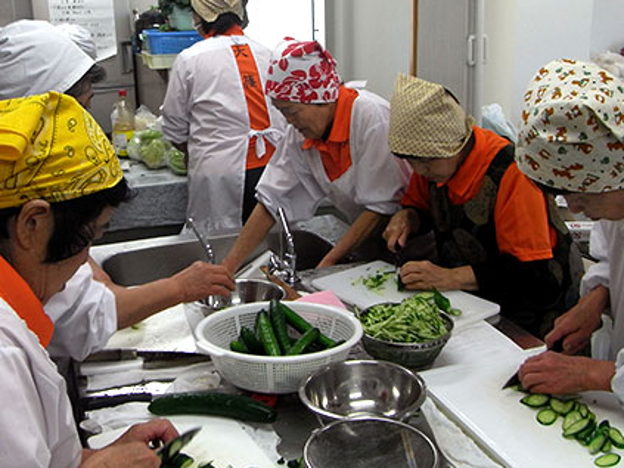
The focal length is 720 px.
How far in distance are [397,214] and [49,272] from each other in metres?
1.54

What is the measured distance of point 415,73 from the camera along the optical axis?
4.08 meters

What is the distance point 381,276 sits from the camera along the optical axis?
238cm

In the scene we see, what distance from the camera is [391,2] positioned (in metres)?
5.72

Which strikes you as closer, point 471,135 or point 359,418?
point 359,418

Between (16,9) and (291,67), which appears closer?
(291,67)

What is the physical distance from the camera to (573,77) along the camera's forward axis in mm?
1530

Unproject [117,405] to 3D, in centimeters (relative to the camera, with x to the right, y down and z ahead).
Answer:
(-45, 39, 168)

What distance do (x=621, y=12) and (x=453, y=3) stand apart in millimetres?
2926

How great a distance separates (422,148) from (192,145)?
194 centimetres

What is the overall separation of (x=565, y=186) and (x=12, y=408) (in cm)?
116

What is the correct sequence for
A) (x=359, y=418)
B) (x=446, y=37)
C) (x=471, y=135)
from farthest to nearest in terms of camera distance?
(x=446, y=37)
(x=471, y=135)
(x=359, y=418)

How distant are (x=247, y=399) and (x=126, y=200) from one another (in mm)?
534

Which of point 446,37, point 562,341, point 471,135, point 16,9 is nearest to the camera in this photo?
point 562,341

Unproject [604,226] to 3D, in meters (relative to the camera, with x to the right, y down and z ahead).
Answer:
(0.81, -0.02, 2.01)

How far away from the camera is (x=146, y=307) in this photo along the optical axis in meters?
1.97

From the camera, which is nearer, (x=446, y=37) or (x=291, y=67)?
(x=291, y=67)

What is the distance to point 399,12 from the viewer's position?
5620 mm

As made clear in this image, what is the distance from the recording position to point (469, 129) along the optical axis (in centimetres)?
232

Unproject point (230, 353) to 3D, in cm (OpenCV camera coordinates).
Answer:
(-18, 26, 162)

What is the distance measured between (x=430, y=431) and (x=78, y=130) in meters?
0.95

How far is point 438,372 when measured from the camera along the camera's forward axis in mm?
1753

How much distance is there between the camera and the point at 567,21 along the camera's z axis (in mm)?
5114
